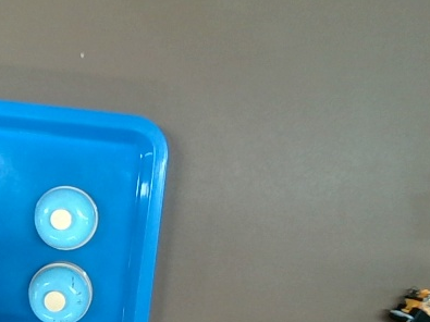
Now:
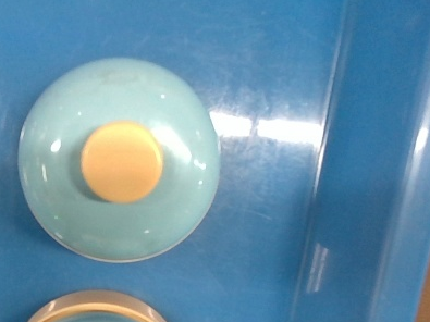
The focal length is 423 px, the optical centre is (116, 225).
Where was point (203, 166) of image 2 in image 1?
[87, 218]
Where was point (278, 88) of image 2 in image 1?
[118, 192]
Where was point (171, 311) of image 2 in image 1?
[86, 268]
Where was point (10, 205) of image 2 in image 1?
[31, 231]
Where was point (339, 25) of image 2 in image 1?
[137, 172]
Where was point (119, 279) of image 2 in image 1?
[68, 256]
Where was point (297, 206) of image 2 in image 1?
[128, 231]
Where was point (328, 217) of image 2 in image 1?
[136, 234]
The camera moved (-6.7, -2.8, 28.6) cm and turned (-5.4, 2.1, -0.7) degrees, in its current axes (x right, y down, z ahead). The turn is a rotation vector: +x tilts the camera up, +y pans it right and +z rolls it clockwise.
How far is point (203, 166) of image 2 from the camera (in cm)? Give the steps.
Same point in image 1: (87, 218)
Lens distortion: small
Corrected for the turn = (87, 218) rotated by (5.4, -2.1, 0.7) degrees = (71, 177)
Parallax in x = 71 - 203 = -132 px
Pixels from centre = 71 - 116 = -45 px
Depth = (focal length * move right - pixels from centre * move ahead) / parallax = (423 * (-6.7) - (-45) * 28.6) / (-132) = (-2834.1 - (-1287)) / (-132) = -1547.1 / (-132) = 11.7 cm
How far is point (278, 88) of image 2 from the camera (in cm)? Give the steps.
Same point in image 1: (118, 192)
Lens distortion: small
Corrected for the turn = (118, 192) rotated by (5.4, -2.1, 0.7) degrees = (103, 151)
Parallax in x = 103 - 278 = -175 px
Pixels from centre = 103 - 116 = -13 px
Depth = (focal length * move right - pixels from centre * move ahead) / parallax = (423 * (-6.7) - (-13) * 28.6) / (-175) = (-2834.1 - (-371.8)) / (-175) = -2462.3 / (-175) = 14.1 cm
